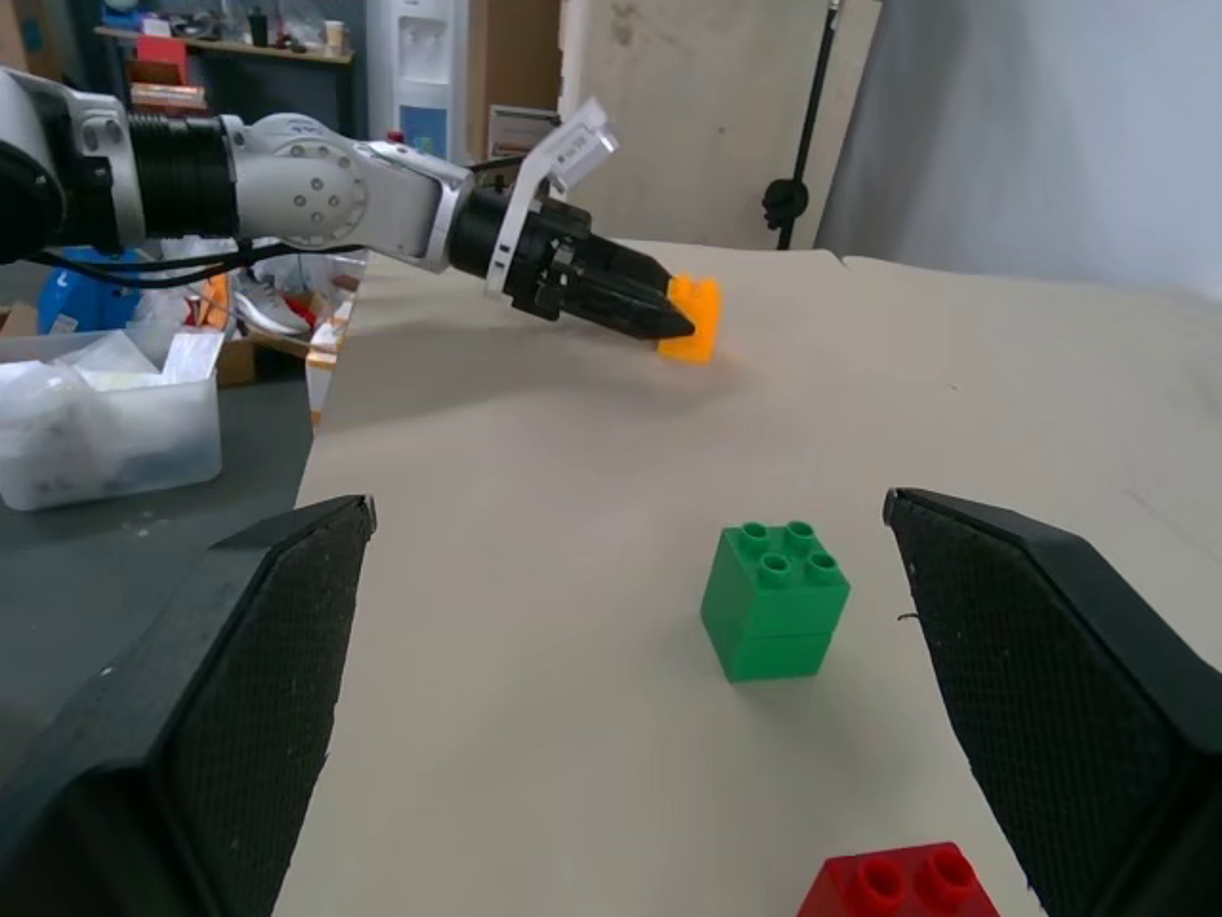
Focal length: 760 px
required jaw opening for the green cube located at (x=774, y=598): 4.8 cm
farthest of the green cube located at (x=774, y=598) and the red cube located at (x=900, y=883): the green cube
